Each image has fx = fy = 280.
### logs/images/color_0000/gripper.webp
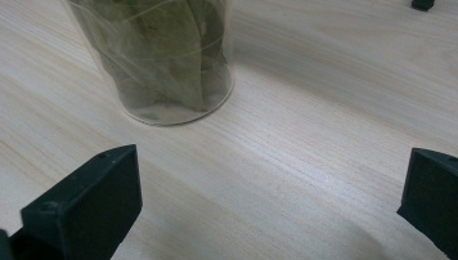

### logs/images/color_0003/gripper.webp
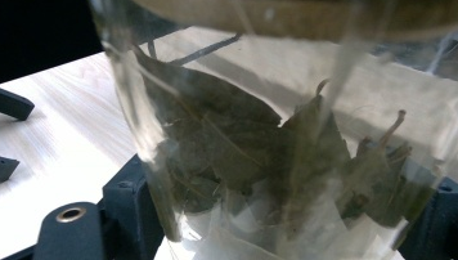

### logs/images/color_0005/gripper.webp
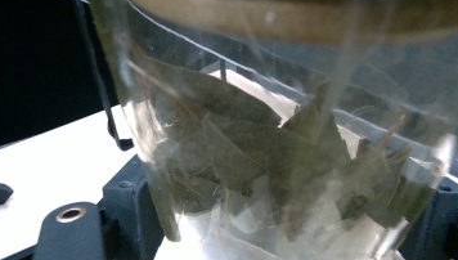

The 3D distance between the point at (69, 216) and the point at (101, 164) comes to 35 cm.
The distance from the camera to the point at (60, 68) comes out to 107 cm.
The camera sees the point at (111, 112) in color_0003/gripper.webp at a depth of 33 cm.
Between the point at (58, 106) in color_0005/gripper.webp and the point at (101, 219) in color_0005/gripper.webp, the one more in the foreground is the point at (101, 219) in color_0005/gripper.webp.
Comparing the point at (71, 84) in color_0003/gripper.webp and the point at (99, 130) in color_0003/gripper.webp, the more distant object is the point at (71, 84) in color_0003/gripper.webp.
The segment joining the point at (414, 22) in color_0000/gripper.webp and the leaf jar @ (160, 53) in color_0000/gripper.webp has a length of 17 cm.
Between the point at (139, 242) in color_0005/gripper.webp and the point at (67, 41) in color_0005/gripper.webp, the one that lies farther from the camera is the point at (67, 41) in color_0005/gripper.webp.
